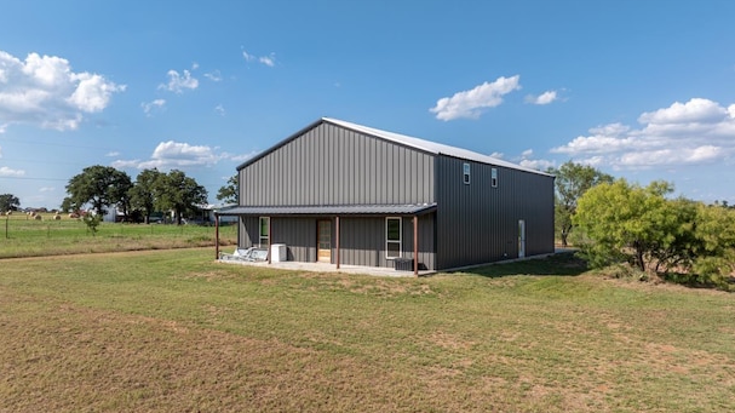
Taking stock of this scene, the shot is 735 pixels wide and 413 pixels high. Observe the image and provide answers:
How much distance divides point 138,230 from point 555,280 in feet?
130

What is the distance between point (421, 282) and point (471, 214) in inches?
203

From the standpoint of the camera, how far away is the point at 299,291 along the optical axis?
1187 cm

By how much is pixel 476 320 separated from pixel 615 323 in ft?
8.86

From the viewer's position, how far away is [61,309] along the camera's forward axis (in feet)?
29.6

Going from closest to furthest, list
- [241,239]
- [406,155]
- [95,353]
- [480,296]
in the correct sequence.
[95,353] < [480,296] < [406,155] < [241,239]

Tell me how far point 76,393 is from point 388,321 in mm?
4958

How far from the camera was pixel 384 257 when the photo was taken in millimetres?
15919

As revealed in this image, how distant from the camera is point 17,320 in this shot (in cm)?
810

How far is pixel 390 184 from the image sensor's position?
16.1 m

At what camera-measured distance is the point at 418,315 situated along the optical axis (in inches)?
354

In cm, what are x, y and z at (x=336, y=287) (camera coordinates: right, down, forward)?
(-87, 226, 1233)

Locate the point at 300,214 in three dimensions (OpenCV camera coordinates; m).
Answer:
(-2.51, 0.32, 16.73)

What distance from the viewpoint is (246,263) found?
17.6 m

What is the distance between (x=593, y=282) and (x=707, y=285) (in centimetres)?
313

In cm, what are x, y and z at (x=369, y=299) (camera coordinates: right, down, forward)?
(6, 227, 1073)

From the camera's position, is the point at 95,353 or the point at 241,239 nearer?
the point at 95,353

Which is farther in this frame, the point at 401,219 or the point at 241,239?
the point at 241,239

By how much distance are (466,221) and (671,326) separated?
8.76m

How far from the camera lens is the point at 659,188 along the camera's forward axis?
14.1 meters

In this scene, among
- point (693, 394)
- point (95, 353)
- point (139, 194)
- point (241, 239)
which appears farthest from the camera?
point (139, 194)

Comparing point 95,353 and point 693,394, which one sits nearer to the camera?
point 693,394

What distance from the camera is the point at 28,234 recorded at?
32.9 meters
